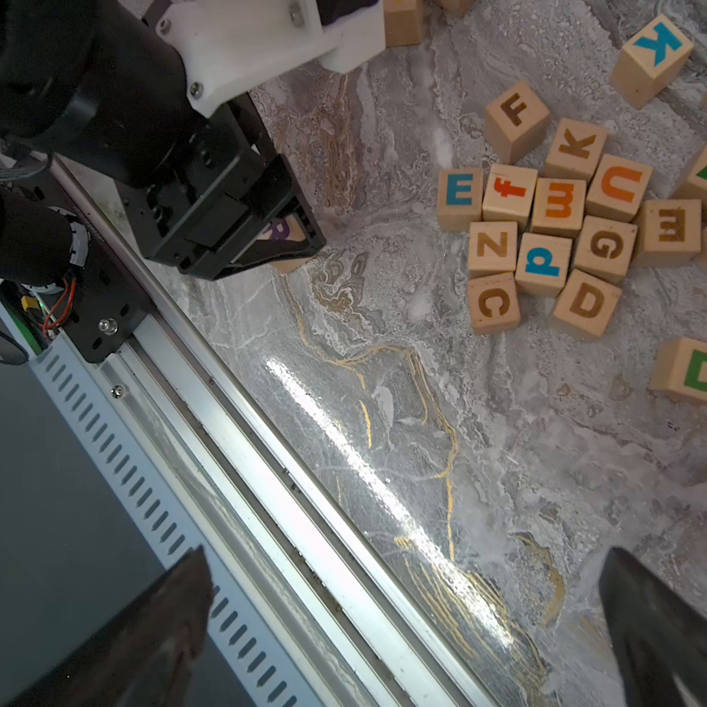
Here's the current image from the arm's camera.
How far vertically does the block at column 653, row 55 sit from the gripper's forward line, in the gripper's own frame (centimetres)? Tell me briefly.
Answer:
Nudge it 12.9 cm up.
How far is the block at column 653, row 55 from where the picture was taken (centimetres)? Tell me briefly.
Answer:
Maybe 24.3 cm.
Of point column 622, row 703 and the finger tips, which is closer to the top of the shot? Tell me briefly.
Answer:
The finger tips are nearer the top of the shot than point column 622, row 703.
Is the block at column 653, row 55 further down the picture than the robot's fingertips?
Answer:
No.
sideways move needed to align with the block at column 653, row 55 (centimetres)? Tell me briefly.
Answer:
15.3 cm right.
